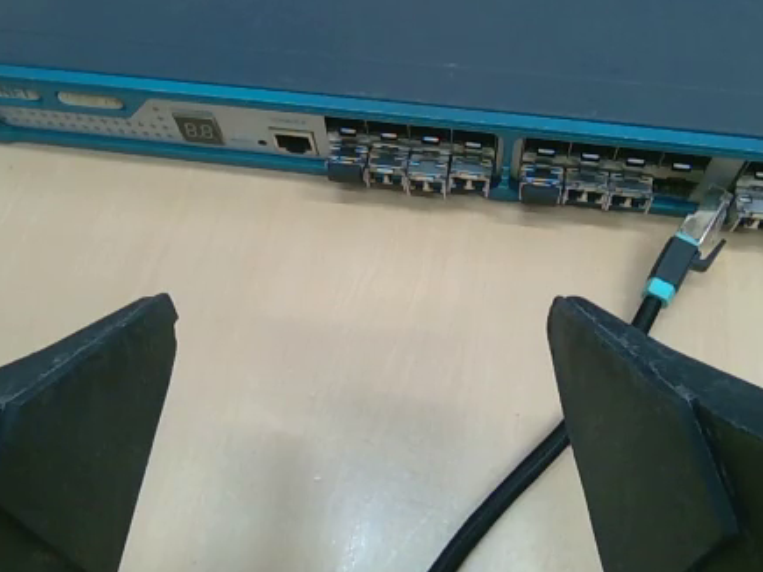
If the wrist camera were remounted upside down, on which side of the digit display would the gripper show up in its photos, right or left?
left
Which of left or right would make the claim 'the digit display isn't on the gripper's ___' the truth, judging by the camera view?
right
Which half of the photo would a careless crop have to discard to lose the part of the pale label plate @ 86,102, left or right?
left
